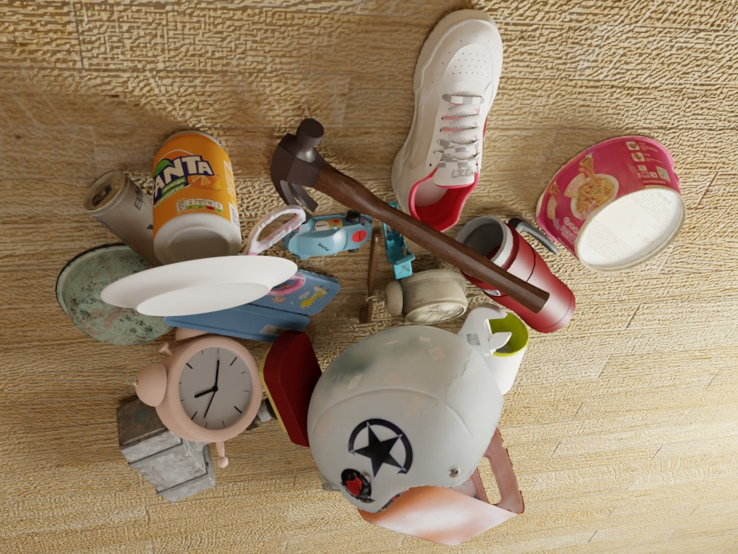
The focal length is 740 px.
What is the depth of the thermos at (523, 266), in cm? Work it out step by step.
Edges: (462, 227), (575, 308)
Actual size across the line of sight ~ 17.9 cm
Apparent size = sqrt((575 - 462)**2 + (308 - 227)**2) = 139 px
Distance = focal length * actual size / apparent size = 740 * 17.9 / 139 = 95.3 cm
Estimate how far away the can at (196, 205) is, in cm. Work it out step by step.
Edges: (192, 130), (192, 260)
Actual size across the line of sight ~ 12.6 cm
Apparent size = 260 - 130 = 130 px
Distance = focal length * actual size / apparent size = 740 * 12.6 / 130 = 71.7 cm
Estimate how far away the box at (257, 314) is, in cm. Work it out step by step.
Edges: (191, 329), (334, 277)
Actual size across the line of sight ~ 18.4 cm
Apparent size = sqrt((334 - 191)**2 + (329 - 277)**2) = 152 px
Distance = focal length * actual size / apparent size = 740 * 18.4 / 152 = 89.6 cm
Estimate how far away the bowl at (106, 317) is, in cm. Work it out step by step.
Edges: (90, 249), (127, 346)
Actual size across the line of sight ~ 12.2 cm
Apparent size = sqrt((127 - 90)**2 + (346 - 249)**2) = 104 px
Distance = focal length * actual size / apparent size = 740 * 12.2 / 104 = 86.8 cm
